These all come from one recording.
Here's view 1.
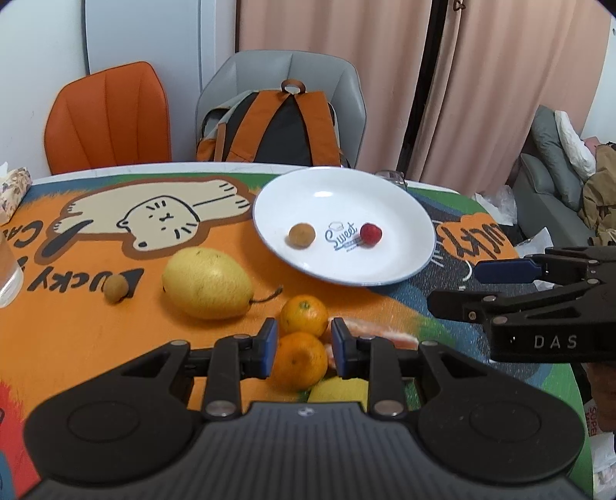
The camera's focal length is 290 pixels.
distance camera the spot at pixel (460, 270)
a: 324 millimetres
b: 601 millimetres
a: 324 millimetres
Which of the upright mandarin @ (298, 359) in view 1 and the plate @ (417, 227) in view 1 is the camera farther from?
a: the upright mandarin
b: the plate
b: the plate
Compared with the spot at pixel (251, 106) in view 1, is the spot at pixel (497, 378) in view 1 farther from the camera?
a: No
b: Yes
a: No
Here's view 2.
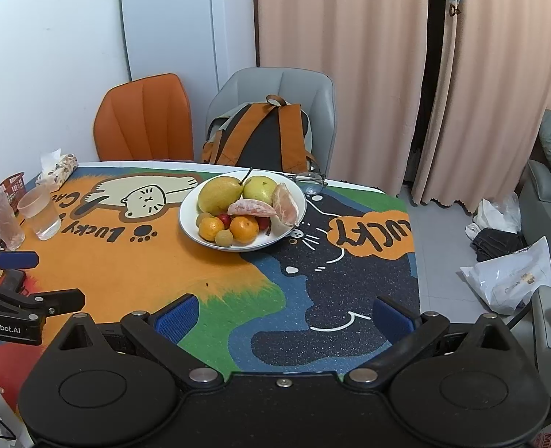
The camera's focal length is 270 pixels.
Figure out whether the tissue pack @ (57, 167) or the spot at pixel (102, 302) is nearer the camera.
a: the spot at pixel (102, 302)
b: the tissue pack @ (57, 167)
a: the spot at pixel (102, 302)
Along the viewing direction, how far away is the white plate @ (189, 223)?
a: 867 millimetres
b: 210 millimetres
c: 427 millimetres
c: 427 millimetres
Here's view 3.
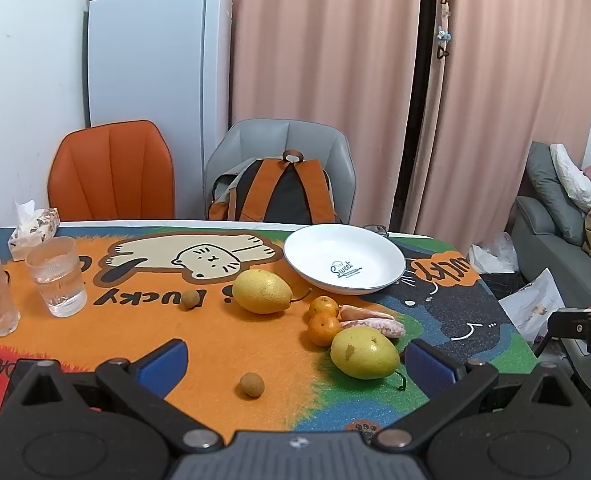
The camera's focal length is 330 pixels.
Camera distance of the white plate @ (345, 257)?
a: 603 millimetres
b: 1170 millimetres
a: 603 millimetres
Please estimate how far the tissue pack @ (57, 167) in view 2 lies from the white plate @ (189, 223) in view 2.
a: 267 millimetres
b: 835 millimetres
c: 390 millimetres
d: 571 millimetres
d: 571 millimetres
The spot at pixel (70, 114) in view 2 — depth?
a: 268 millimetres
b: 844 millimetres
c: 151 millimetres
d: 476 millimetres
b: 844 millimetres
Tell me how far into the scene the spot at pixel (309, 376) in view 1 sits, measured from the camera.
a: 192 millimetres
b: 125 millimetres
a: 192 millimetres
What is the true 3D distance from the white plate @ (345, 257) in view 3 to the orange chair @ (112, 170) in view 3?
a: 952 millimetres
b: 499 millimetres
a: 952 millimetres
